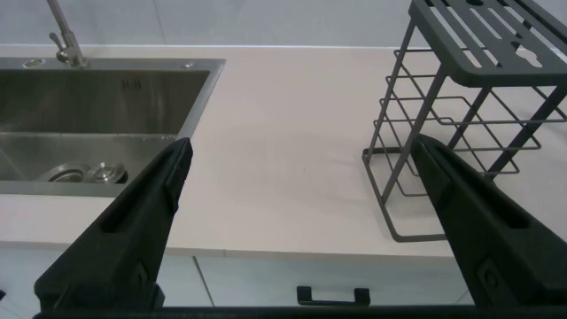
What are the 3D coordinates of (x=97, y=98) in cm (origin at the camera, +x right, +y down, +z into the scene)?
(-40.9, -15.2, 64.2)

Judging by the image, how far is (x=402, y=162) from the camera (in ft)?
0.980

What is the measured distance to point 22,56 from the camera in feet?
2.184

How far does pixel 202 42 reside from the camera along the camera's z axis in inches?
27.61

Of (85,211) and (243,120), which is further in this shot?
(243,120)

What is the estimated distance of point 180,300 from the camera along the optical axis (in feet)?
1.404

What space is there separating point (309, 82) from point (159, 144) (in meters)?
0.372

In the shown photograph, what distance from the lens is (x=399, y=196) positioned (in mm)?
355

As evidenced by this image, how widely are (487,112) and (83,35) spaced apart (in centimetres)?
88.6

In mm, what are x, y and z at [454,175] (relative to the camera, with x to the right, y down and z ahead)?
(61, 3, 100)

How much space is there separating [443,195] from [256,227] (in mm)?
241

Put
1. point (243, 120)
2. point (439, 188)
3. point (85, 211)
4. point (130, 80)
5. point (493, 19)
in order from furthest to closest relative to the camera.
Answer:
1. point (130, 80)
2. point (243, 120)
3. point (85, 211)
4. point (493, 19)
5. point (439, 188)

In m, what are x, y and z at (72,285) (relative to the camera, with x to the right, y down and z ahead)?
(-0.046, 0.026, 0.064)

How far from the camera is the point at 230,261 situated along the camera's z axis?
1.111 ft

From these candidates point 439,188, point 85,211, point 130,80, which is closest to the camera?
point 439,188

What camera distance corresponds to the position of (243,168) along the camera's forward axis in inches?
15.14

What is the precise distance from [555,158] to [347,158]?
0.934 ft

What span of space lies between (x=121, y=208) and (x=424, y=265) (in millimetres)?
335

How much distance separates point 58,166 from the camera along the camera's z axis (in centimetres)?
60.9

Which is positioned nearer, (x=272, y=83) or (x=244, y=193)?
(x=244, y=193)

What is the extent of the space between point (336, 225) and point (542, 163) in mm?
306

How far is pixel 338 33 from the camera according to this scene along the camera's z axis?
2.200 feet

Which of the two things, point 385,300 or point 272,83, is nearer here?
point 385,300
